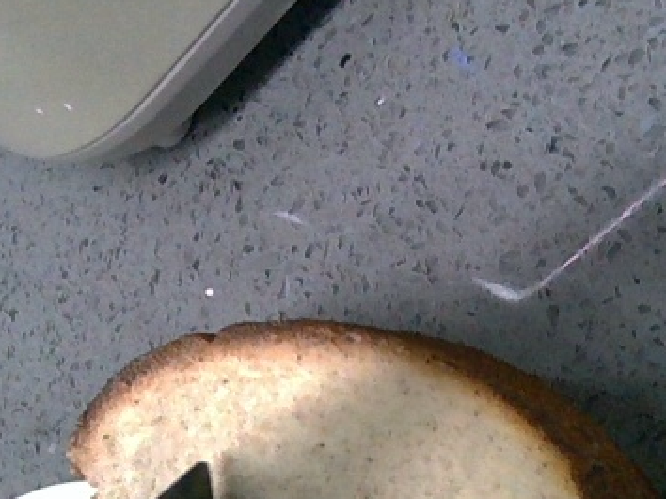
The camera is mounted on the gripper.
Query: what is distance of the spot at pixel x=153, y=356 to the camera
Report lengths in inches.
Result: 4.6 in from the camera.
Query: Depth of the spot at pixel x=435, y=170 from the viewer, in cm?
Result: I'd say 13.6 cm.
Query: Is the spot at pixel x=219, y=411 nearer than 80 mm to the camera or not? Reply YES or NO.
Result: NO
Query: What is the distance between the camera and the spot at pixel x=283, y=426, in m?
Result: Approximately 0.100 m.
